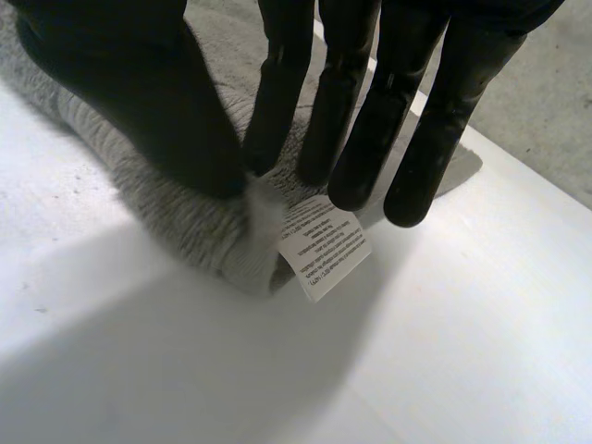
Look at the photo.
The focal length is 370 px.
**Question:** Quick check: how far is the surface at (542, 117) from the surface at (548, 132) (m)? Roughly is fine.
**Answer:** About 0.02 m.

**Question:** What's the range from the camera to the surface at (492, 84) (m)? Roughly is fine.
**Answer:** About 0.53 m.

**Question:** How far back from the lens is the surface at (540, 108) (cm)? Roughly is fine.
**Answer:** About 51 cm.

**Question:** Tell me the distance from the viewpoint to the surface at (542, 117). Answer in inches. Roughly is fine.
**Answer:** About 20 in.

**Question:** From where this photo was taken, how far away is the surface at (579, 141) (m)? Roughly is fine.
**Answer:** About 0.49 m.

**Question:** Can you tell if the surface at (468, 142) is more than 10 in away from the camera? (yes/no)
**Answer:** Yes.

